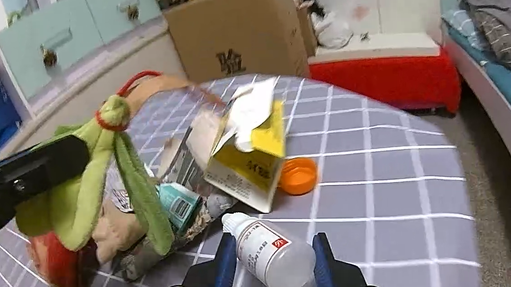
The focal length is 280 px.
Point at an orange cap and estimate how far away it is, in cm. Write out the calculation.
Location: (298, 175)
Opposite edges: (298, 157), (298, 195)
Size in the image = 195 − 157 = 38 px
Actual size ≈ 2.9 cm
Distance = focal length × actual size ÷ size in the image = 280 × 2.9 ÷ 38 = 21.4 cm
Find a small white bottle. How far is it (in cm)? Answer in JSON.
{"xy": [273, 255], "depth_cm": 10.2}
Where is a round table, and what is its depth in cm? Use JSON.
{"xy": [387, 173], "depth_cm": 19.4}
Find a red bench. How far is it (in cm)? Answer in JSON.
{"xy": [387, 73], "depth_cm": 123.0}
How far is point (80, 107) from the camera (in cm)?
66.1
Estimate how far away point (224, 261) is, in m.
0.10
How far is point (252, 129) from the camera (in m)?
0.17
